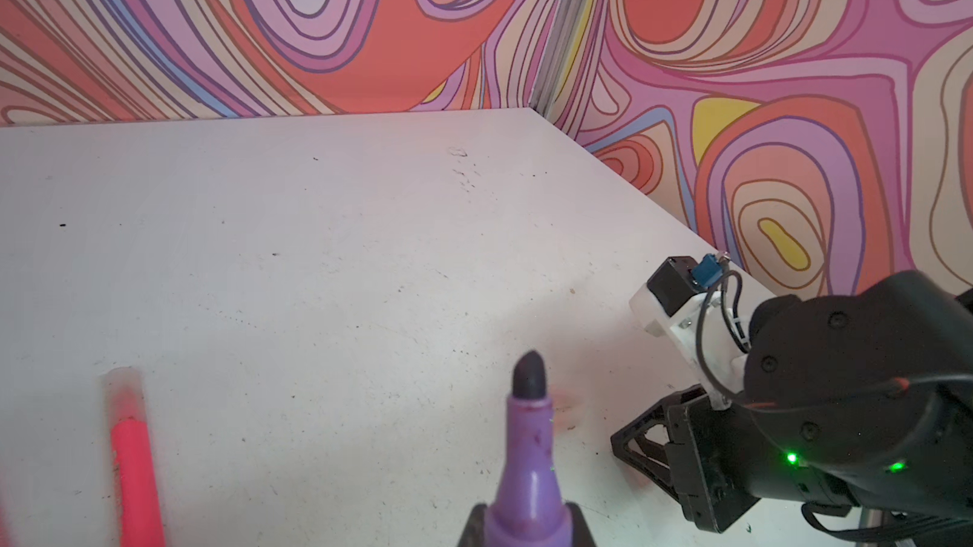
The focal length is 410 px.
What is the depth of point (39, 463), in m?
0.207
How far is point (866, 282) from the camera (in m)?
0.571
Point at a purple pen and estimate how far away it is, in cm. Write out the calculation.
Pixel: (527, 516)
Edges: (492, 504), (563, 504)
Size in the image = 563 - 492 = 71 px
Physical size: about 1.1 cm
Distance from the camera = focal length * physical size / size in the image = 410 * 1.1 / 71 = 6.4 cm
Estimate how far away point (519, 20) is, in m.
0.707
